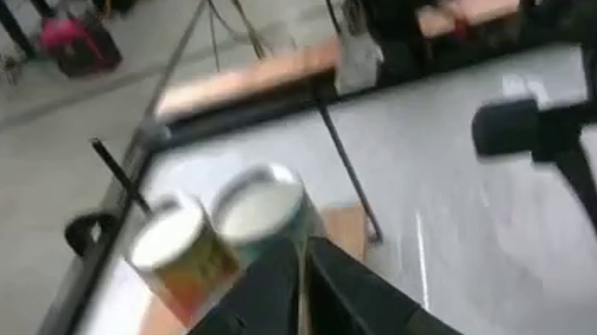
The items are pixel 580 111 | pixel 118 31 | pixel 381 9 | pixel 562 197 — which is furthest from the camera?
pixel 118 31

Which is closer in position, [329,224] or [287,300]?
[287,300]

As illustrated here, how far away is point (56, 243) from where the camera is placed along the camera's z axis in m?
2.331

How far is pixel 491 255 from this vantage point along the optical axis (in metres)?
0.438

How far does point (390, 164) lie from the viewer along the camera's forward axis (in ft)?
1.840

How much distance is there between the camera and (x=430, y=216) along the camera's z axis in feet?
1.609

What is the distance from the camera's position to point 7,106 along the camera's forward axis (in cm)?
390.6

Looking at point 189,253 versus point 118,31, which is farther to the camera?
point 118,31

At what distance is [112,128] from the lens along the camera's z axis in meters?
2.956

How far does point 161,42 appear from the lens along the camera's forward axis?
360.1 cm

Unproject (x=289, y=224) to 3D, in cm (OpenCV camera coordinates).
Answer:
(-0.7, 3.6, 34.5)

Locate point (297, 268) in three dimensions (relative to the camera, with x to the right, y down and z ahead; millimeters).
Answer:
(0, 17, 92)

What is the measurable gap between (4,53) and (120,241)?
4430mm

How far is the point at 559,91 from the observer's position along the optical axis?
1.793ft

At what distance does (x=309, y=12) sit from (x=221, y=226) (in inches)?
106.65

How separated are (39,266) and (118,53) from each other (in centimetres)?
190.4

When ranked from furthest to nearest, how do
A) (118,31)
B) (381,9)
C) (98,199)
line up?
(118,31)
(98,199)
(381,9)

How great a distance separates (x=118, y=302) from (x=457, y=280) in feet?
1.115

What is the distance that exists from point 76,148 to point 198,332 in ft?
10.303

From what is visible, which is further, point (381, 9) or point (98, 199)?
point (98, 199)

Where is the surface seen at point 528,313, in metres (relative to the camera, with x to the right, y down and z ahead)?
(0.159, 0.102, 0.393)

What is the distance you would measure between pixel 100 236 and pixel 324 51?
0.383m

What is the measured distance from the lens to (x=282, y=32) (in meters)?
2.889
